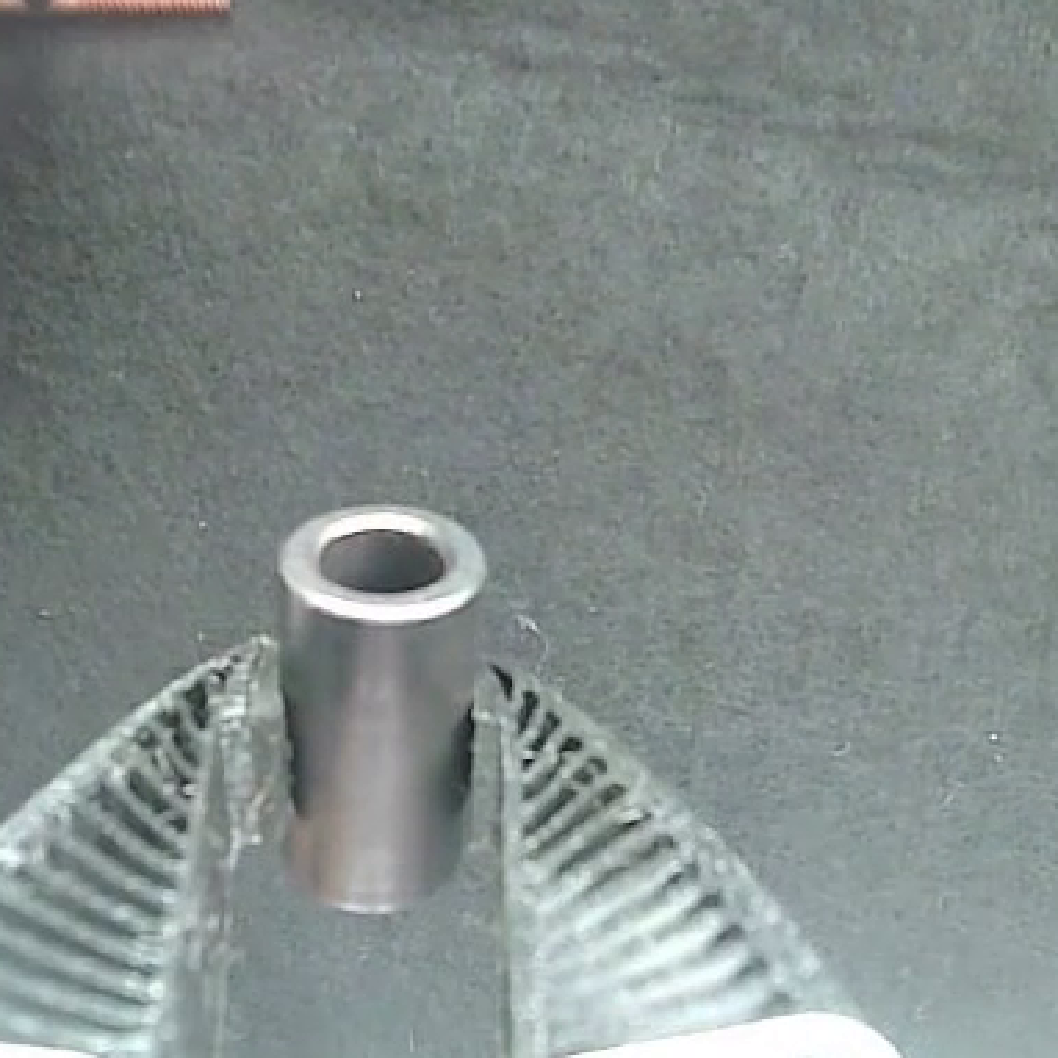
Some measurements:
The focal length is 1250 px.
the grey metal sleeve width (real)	1.8 centimeters
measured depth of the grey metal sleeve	12.0 centimeters
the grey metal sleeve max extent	4.2 centimeters
